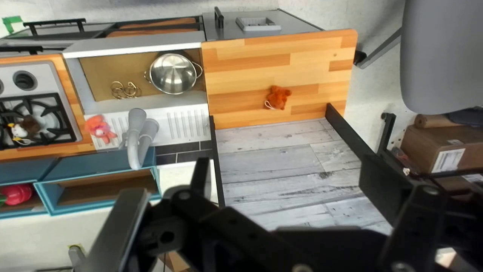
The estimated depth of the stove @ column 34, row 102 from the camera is 26.1 in.
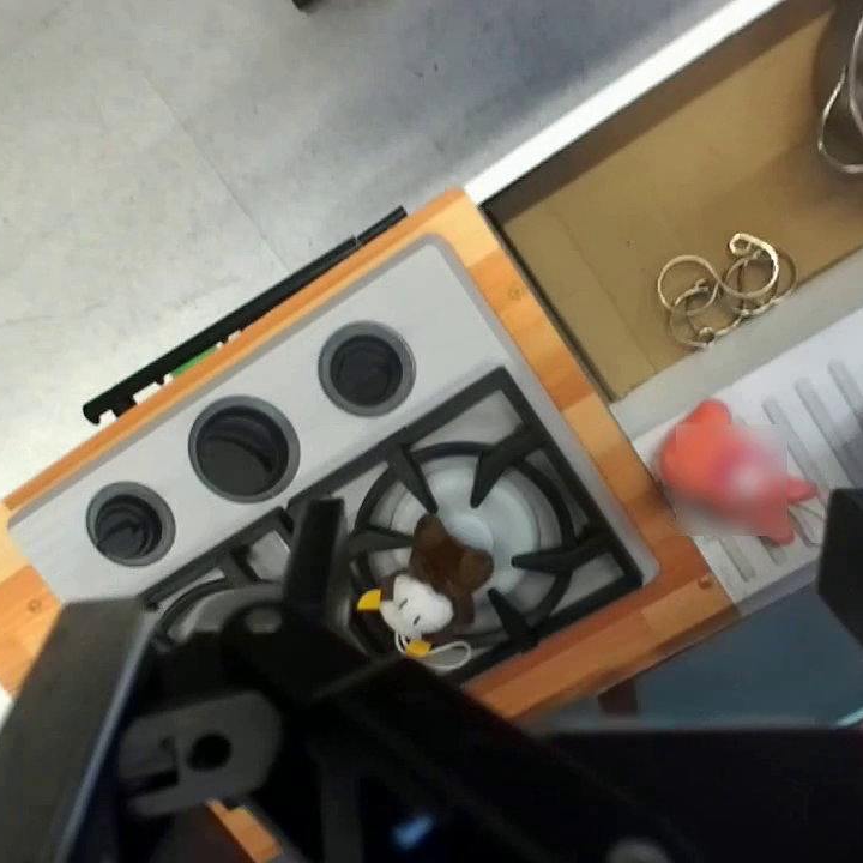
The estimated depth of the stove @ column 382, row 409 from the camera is 17.5 in.
